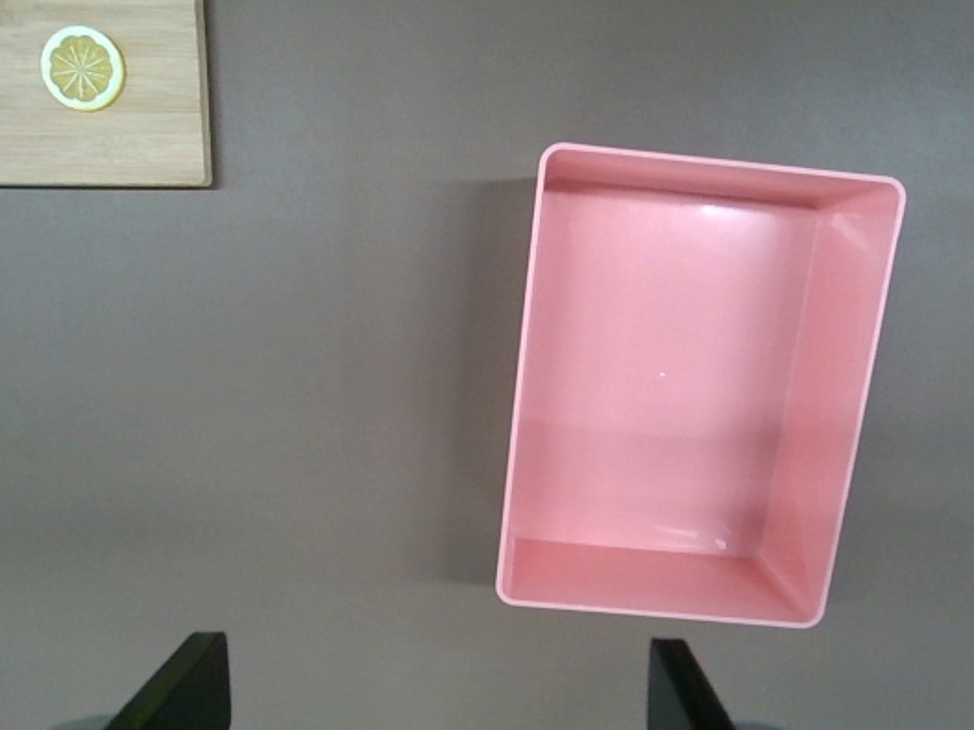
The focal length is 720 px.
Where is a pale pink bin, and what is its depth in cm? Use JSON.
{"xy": [706, 294], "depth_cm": 57.1}
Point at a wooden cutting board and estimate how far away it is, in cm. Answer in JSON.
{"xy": [17, 137], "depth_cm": 53.8}
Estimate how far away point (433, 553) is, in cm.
61.4
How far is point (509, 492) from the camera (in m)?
0.499
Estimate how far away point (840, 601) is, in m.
0.622
